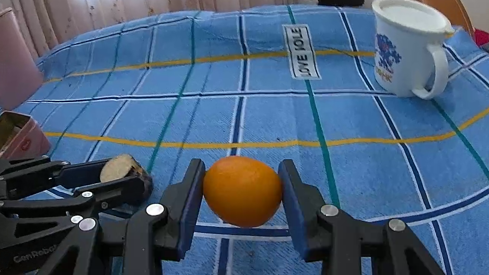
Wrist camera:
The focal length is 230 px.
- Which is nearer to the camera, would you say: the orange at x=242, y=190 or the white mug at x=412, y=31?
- the orange
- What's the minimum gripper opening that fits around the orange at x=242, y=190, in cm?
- 3.7 centimetres
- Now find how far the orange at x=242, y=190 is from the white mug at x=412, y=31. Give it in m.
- 0.213 metres
